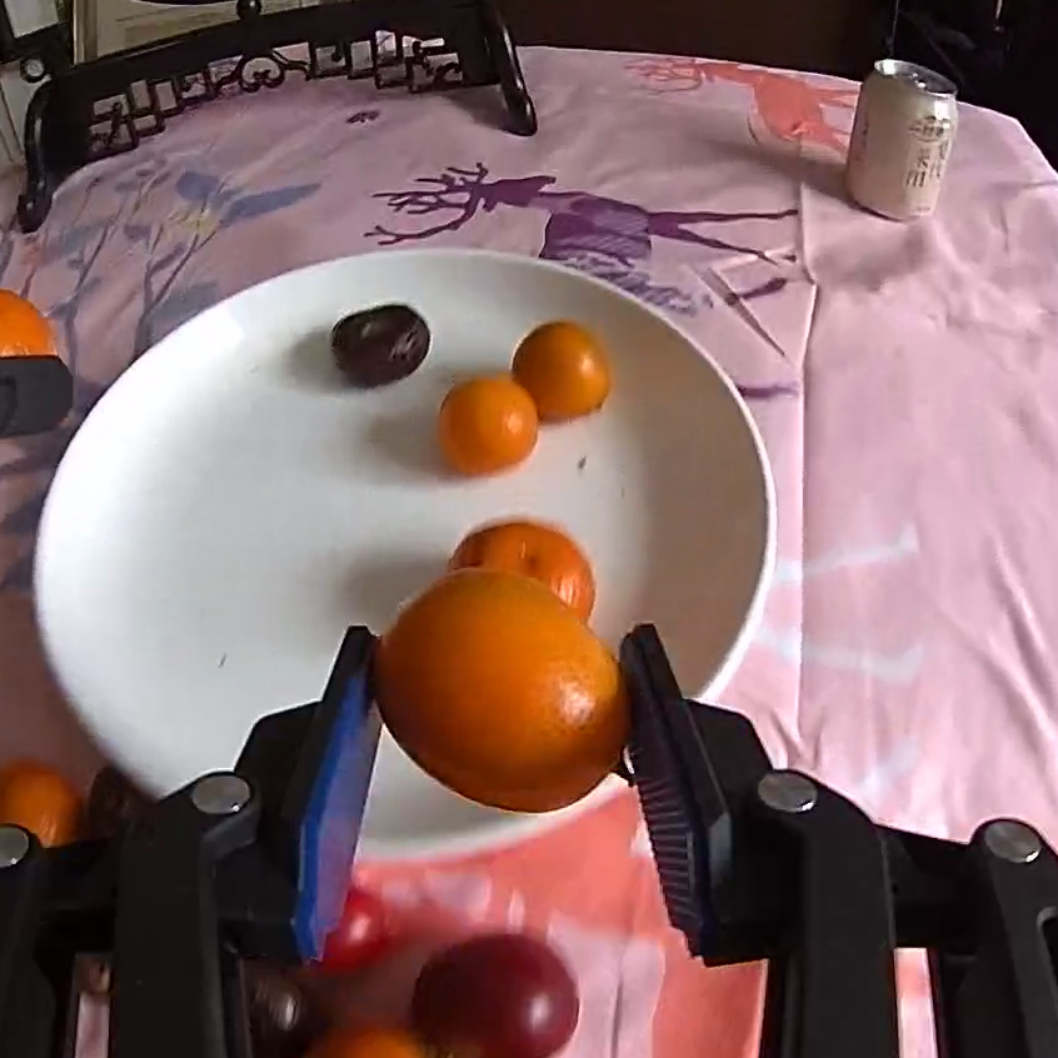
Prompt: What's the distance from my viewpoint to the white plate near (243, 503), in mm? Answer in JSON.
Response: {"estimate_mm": 280}

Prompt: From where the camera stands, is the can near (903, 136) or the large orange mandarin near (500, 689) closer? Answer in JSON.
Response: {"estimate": "large orange mandarin"}

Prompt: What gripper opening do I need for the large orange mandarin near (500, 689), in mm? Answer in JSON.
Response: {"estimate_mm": 38}

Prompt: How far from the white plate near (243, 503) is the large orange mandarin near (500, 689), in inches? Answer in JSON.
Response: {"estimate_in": 8.0}

